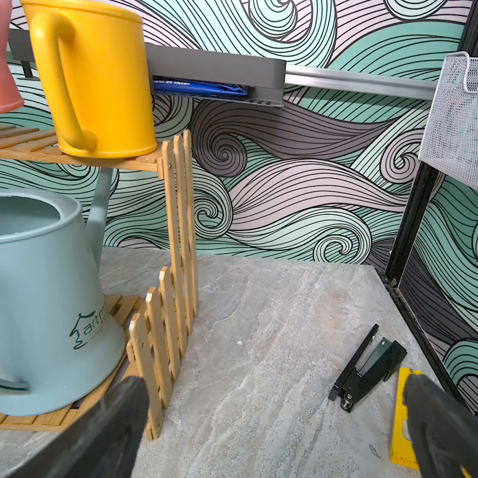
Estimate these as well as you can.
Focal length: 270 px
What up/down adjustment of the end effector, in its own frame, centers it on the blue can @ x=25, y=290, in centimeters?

Shift 6.6 centimeters down.

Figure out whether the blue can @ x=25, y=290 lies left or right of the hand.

Should be left.

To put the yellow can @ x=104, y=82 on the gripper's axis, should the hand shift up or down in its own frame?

Shift up.

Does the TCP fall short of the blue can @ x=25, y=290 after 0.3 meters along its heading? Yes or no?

No

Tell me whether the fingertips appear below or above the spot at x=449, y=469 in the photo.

The fingertips appear above the spot at x=449, y=469 in the photo.

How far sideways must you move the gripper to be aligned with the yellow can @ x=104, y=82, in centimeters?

15.1 centimeters left or so.

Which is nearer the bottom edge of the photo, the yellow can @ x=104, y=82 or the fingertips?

The fingertips are closer to the bottom edge than the yellow can @ x=104, y=82.

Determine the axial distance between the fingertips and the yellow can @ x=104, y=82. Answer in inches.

8.2 inches more.

